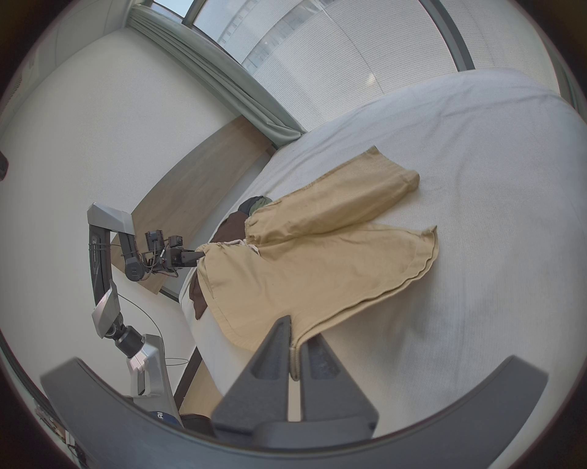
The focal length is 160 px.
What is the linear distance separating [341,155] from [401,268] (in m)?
0.451

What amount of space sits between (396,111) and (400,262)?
63.7 cm

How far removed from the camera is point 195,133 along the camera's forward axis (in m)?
0.959

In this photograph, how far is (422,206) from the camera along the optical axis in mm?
201

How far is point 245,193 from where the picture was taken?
1.005m

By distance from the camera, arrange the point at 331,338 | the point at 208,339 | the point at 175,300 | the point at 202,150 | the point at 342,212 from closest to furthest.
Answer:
the point at 331,338 → the point at 342,212 → the point at 208,339 → the point at 175,300 → the point at 202,150

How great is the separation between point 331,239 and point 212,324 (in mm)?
390

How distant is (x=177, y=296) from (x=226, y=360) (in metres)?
0.782

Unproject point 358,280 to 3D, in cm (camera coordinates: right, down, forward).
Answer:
(8.4, 5.9, 19.1)

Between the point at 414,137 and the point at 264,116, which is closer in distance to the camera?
the point at 414,137

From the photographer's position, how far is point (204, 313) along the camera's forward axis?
1.456ft

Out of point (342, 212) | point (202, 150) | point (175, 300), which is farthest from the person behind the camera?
point (202, 150)

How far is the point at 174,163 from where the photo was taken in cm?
86.9

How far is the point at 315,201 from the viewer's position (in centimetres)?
38.8

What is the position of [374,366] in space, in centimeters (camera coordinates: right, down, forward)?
(8.9, 14.4, 13.0)

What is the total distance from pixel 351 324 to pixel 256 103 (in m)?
1.475

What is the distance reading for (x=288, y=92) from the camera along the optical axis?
1023 millimetres

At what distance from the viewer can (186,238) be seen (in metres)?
0.869

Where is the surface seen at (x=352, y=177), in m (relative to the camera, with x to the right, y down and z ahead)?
(0.139, -0.133, 0.345)

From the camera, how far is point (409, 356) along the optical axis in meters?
0.114

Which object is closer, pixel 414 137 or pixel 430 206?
pixel 430 206

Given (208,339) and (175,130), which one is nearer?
(208,339)

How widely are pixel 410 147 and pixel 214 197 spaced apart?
1.089 meters
